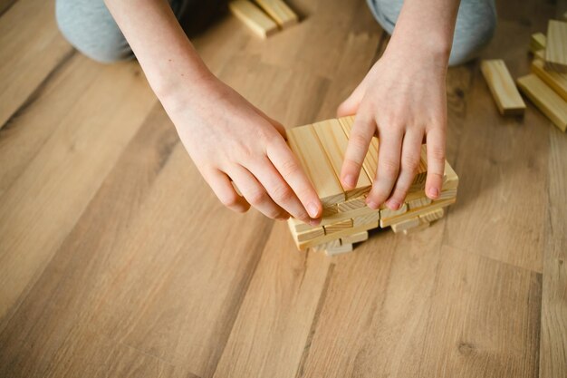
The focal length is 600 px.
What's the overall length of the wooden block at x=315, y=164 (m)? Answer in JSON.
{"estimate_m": 0.068}
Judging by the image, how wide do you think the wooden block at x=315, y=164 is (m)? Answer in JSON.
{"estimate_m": 0.021}
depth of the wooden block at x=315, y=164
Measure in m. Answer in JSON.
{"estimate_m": 0.482}
